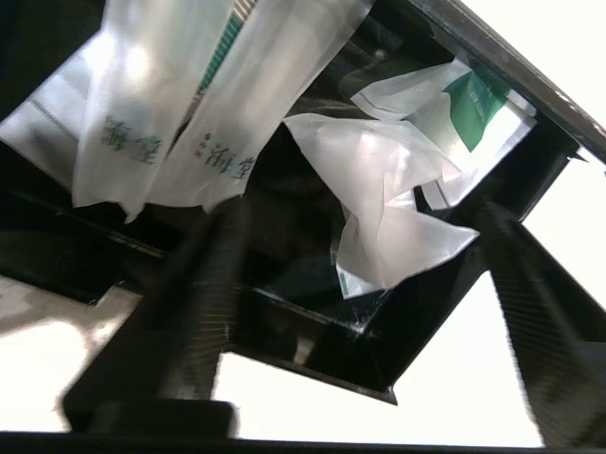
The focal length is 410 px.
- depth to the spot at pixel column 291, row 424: 24.1 cm
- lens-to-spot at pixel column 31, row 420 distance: 21.2 cm
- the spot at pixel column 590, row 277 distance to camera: 41.2 cm
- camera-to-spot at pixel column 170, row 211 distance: 17.8 cm
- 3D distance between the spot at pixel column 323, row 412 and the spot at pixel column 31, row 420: 15.3 cm
